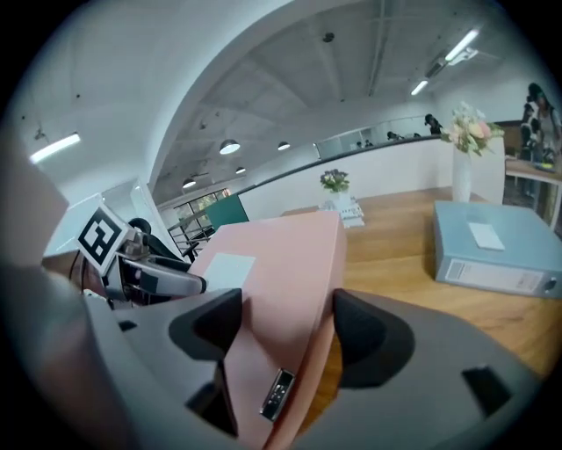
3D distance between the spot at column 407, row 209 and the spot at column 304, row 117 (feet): 19.5
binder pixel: column 281, row 264
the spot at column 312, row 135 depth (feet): 15.9
